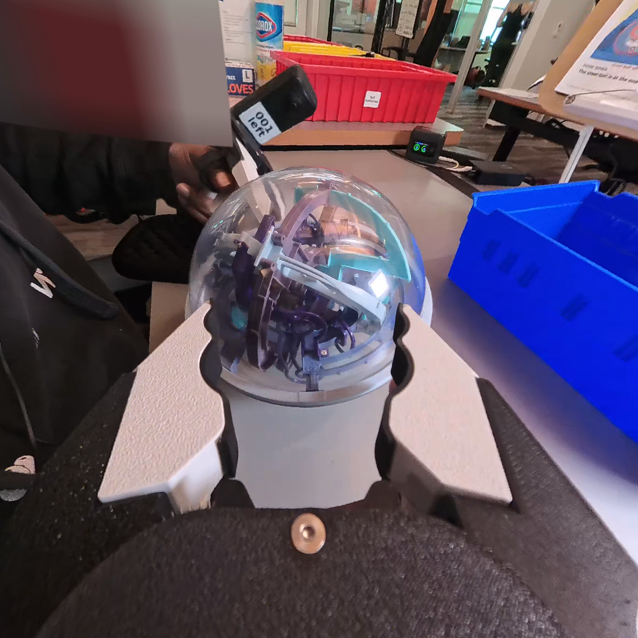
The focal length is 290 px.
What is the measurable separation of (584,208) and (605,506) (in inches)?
14.33

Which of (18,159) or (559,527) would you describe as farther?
(18,159)

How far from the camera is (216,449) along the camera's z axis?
0.219ft

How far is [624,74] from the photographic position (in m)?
0.41

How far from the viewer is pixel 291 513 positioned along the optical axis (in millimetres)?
51

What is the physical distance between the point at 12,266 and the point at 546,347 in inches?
16.56

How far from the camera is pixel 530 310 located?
0.961ft

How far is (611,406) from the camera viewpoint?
0.822ft

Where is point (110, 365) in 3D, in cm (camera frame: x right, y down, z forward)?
(-15.5, 3.5, 21.1)

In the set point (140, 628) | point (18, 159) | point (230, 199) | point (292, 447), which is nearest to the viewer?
point (140, 628)

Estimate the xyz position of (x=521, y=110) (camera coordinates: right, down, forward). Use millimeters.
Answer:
(1203, -1242, 1837)

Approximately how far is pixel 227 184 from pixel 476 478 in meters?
0.30

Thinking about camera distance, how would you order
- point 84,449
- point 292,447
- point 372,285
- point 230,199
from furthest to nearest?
point 292,447, point 230,199, point 372,285, point 84,449

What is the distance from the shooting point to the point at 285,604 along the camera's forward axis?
0.04 metres

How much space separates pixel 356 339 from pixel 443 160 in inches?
29.04

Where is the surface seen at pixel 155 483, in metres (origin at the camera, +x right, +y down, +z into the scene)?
(-0.034, 0.034, 0.058)

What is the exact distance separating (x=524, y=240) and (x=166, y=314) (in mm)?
346

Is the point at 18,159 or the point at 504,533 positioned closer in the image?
the point at 504,533

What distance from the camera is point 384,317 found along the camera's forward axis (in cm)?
14.6

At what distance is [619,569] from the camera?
177 mm

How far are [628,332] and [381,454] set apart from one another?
0.26 metres

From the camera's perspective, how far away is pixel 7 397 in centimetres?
13.7
